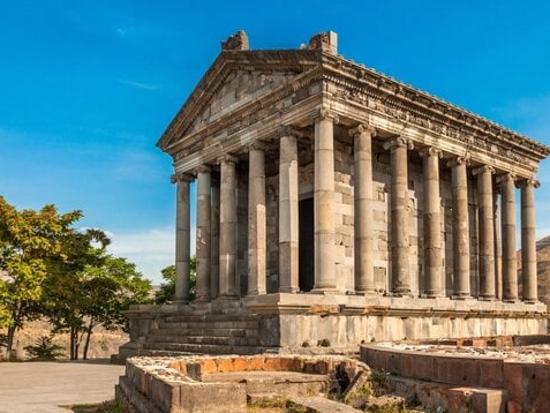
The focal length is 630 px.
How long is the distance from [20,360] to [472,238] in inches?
821

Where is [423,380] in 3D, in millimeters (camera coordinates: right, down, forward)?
(2252, 2625, 9467)

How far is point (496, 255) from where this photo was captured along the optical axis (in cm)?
2951

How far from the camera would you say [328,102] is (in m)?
20.5

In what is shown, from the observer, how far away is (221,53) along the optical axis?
24960mm

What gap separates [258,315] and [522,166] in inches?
688

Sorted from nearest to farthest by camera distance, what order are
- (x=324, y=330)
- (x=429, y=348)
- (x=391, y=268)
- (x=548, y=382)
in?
(x=548, y=382) < (x=429, y=348) < (x=324, y=330) < (x=391, y=268)

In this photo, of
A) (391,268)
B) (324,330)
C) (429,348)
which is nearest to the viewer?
(429,348)

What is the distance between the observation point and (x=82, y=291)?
1156 inches

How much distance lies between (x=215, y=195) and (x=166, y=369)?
20.0 metres

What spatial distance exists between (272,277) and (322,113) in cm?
870

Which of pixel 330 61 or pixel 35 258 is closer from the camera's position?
pixel 330 61

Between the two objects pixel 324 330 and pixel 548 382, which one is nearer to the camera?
pixel 548 382

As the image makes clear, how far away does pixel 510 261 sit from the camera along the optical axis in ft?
93.9

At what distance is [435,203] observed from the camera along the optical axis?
2394 centimetres

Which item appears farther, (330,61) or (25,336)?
(25,336)

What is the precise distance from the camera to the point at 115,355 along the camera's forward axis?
24.9 metres

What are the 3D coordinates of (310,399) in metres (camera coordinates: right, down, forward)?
(0.49, 2.62, 8.53)

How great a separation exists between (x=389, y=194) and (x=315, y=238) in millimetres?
6570

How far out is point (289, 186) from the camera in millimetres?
21085

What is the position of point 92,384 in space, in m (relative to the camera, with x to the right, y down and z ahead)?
(-4.57, 4.47, 15.88)

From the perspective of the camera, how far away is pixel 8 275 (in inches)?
1084

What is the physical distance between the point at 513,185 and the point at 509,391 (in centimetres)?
2278
